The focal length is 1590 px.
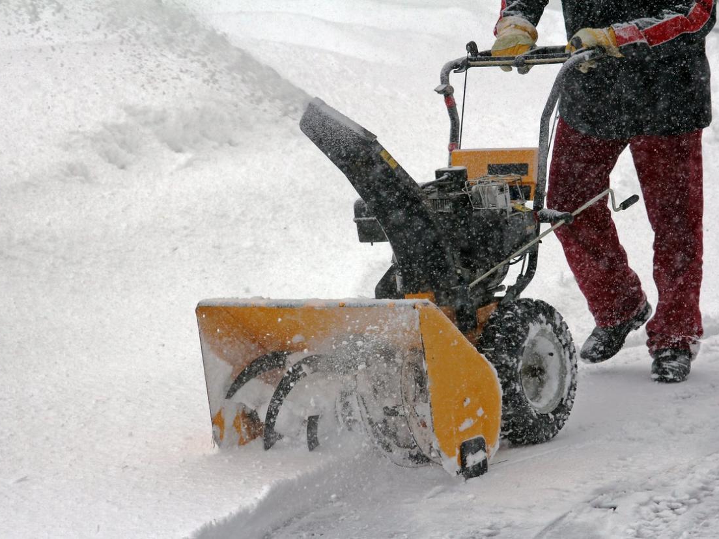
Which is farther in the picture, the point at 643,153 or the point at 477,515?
the point at 643,153

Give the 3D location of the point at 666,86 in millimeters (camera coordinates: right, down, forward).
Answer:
(1351, -807, 7026)

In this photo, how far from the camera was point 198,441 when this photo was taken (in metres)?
6.03

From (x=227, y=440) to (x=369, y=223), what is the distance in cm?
94

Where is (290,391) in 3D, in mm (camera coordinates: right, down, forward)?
(-245, 436, 5681)

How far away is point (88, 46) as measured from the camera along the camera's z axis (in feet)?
48.8

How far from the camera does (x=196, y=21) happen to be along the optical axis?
57.1 ft

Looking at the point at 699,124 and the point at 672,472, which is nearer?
the point at 672,472

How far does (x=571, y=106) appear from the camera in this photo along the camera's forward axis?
7.52 meters

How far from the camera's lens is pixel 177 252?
35.2ft

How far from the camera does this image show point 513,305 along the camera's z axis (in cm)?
554

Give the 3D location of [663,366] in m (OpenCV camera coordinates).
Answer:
(1.34, 0.43, 7.05)

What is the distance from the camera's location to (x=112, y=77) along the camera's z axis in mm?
13791

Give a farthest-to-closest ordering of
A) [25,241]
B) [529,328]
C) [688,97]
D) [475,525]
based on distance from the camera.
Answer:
[25,241] → [688,97] → [529,328] → [475,525]

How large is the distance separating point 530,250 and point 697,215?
53.2 inches

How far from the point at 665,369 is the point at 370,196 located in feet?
7.56

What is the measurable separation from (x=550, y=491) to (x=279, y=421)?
1.18m

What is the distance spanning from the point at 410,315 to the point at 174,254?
6097mm

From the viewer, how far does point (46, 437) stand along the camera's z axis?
610 centimetres

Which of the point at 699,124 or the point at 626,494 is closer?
the point at 626,494

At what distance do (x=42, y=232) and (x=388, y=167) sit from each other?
18.5 ft

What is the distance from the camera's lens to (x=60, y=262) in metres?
9.96

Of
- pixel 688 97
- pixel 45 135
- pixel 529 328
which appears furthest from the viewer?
pixel 45 135
